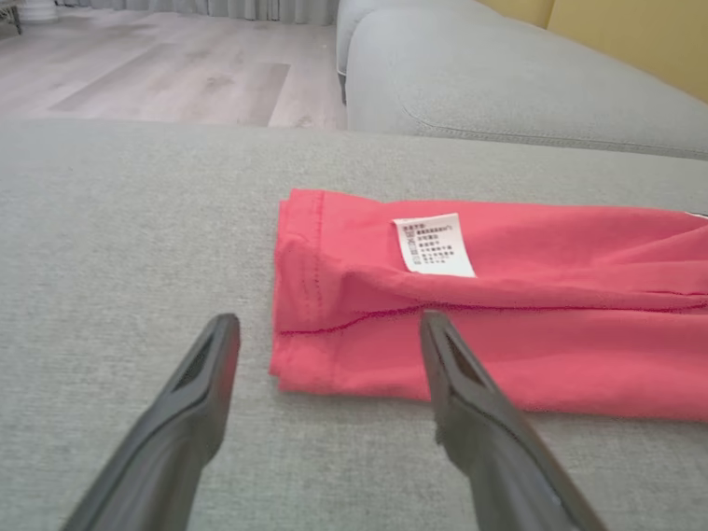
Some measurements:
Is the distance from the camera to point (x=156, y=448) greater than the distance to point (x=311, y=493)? no
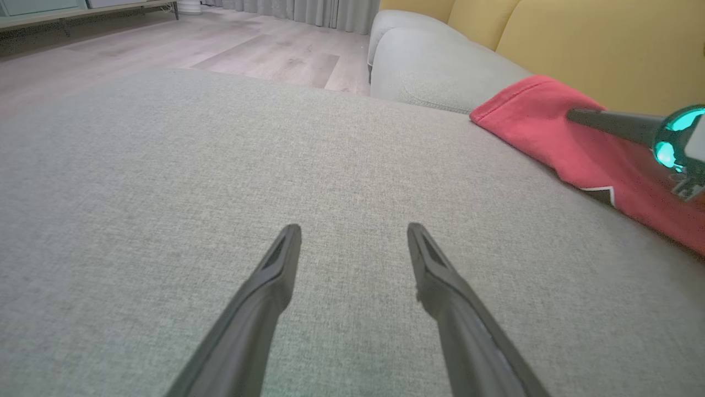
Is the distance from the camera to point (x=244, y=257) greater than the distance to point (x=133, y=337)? yes
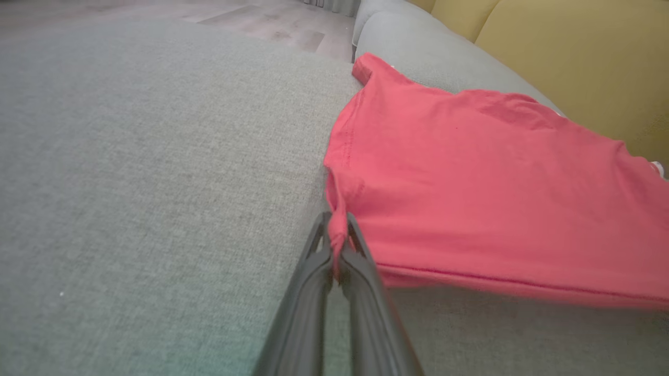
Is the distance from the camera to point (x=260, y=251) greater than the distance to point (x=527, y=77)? no
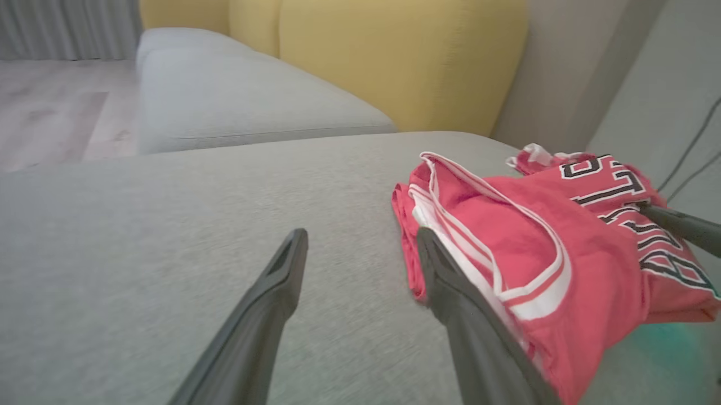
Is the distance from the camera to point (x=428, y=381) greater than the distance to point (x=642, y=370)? no
